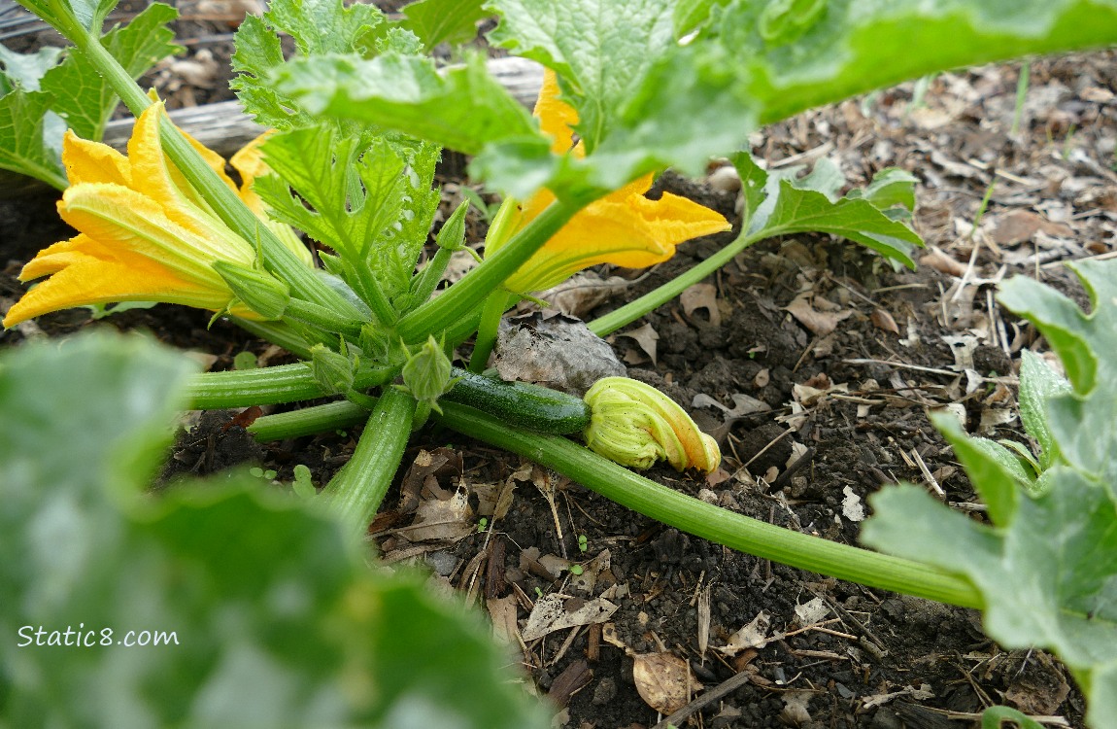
- Quick check: width of the open yellow flower near (603, 217) (cm)?
- Approximately 10.3 cm
- The flower petal near (104, 282) — how long is it (cm)?
- Approximately 13.2 cm
- I'd like to know the distance between the small developing zucchini near (521, 402) and the flower petal near (104, 282). [cm]
- Approximately 24.5 cm
